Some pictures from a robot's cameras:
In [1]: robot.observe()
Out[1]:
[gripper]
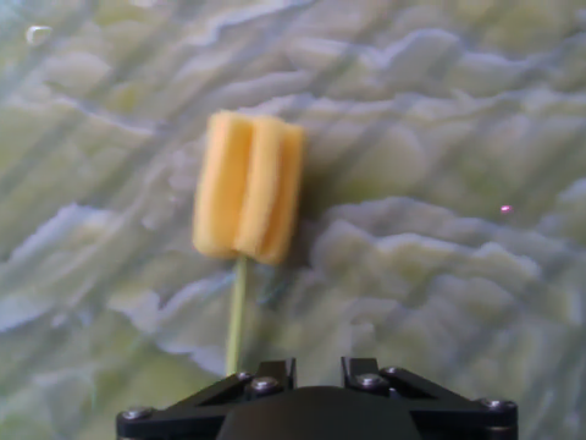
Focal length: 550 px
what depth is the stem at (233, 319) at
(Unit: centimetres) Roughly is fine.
29
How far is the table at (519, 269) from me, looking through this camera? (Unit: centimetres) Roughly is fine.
29
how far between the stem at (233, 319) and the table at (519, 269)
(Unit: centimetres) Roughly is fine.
16
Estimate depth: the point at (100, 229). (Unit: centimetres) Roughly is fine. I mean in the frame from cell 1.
31
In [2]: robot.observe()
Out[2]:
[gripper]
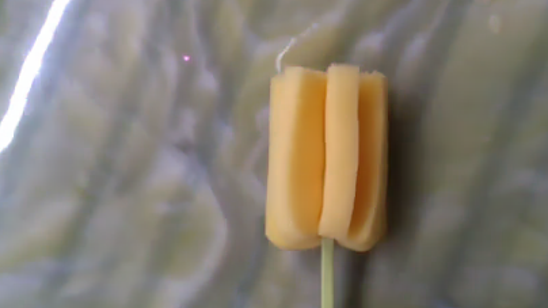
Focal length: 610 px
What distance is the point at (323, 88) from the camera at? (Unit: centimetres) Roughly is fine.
19
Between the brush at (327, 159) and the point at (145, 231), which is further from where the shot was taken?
point at (145, 231)
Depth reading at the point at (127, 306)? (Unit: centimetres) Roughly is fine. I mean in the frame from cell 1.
31
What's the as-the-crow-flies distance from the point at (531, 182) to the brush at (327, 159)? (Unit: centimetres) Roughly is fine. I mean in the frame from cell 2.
11
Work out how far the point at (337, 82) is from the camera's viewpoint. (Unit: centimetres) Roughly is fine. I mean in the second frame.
19
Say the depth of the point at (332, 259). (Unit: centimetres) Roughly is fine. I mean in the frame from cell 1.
30
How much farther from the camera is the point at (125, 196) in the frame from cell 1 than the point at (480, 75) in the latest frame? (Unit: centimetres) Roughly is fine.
5
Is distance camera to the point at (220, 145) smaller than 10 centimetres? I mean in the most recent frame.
no
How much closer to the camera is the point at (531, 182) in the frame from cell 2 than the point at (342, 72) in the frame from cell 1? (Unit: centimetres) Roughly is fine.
5
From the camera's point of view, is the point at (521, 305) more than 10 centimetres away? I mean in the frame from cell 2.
yes
